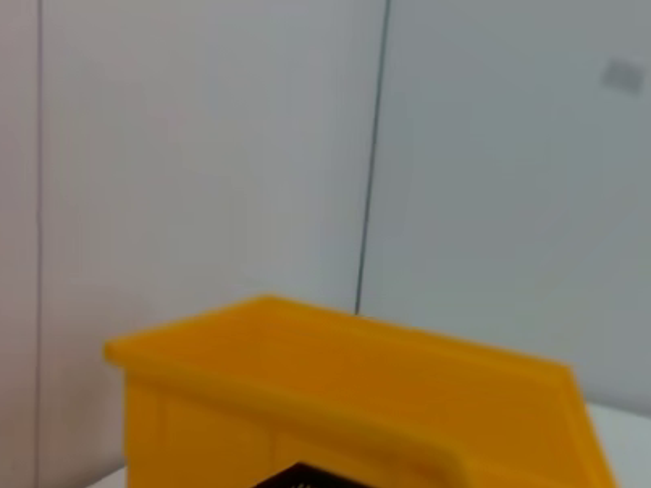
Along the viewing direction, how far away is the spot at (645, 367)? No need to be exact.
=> 31 in
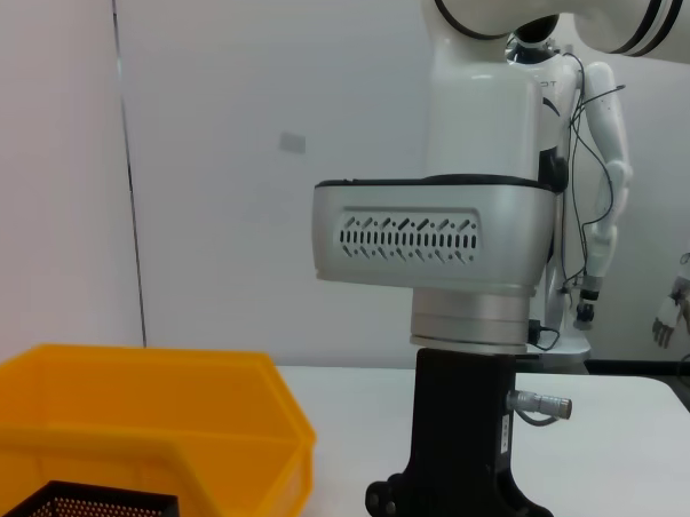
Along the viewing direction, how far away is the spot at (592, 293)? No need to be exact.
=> 90 in
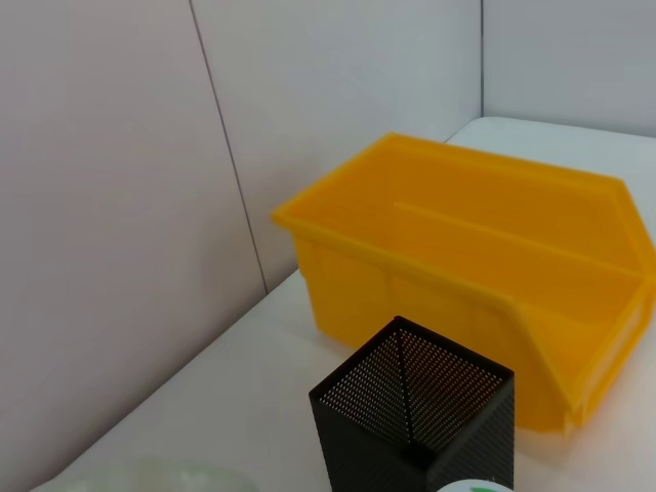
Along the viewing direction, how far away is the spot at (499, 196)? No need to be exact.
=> 18 in
